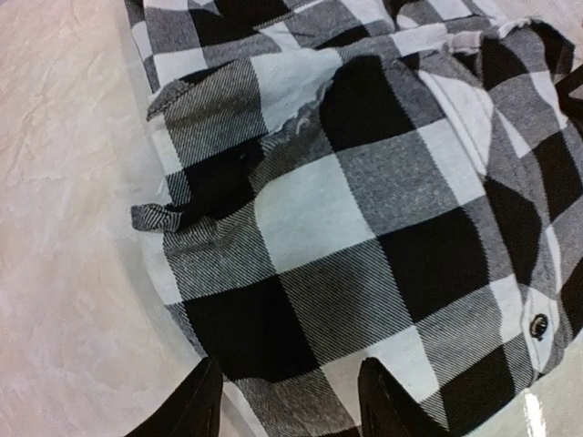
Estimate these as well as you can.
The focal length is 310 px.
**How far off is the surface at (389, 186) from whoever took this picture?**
approx. 12.0 cm

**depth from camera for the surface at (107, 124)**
approx. 16.1 cm

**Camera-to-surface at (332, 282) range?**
approx. 11.8 cm

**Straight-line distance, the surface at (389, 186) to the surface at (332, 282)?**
approx. 4.4 cm

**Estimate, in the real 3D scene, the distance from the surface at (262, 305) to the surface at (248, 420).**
approx. 5.5 cm

